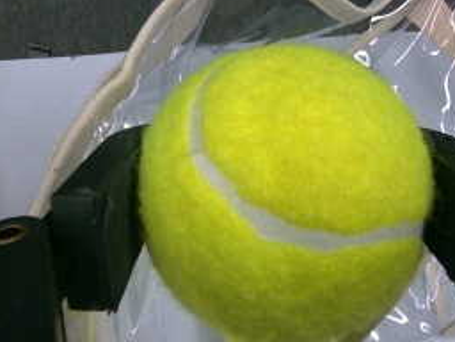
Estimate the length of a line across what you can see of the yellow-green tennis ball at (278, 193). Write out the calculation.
Actual size: about 5.9 cm
Edges: (139, 193), (431, 193)
Size in pixels = 431 - 139 = 292 px
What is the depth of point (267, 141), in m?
0.07
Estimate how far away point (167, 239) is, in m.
0.07
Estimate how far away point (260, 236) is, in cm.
6.6
